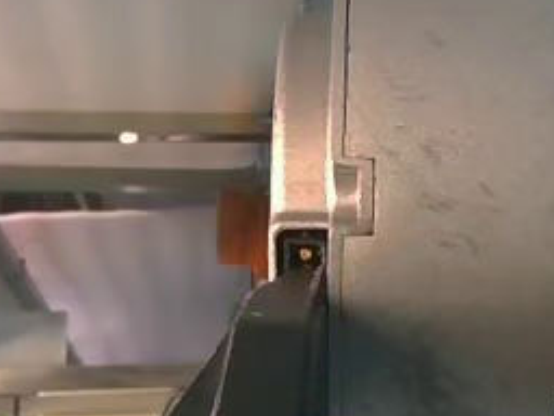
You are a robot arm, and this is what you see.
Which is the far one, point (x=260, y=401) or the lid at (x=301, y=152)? lid at (x=301, y=152)
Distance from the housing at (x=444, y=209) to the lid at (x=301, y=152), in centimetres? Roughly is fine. 2
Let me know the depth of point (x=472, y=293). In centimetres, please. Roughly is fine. 9
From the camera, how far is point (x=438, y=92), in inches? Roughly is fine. 4
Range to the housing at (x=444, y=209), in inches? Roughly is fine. 3
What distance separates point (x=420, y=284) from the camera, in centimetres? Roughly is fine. 9
